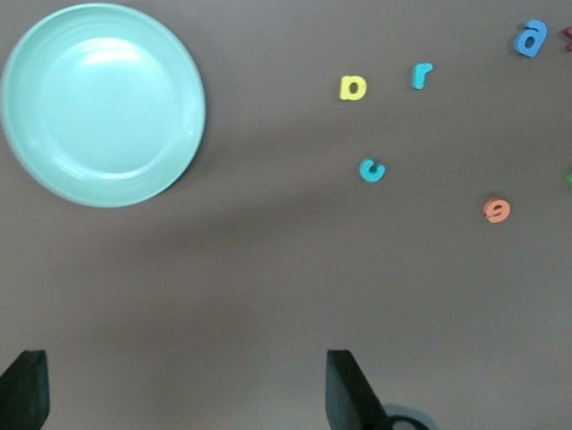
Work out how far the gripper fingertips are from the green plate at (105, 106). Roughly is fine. Close to 14 in.
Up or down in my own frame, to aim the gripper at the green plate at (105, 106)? The gripper should go up.
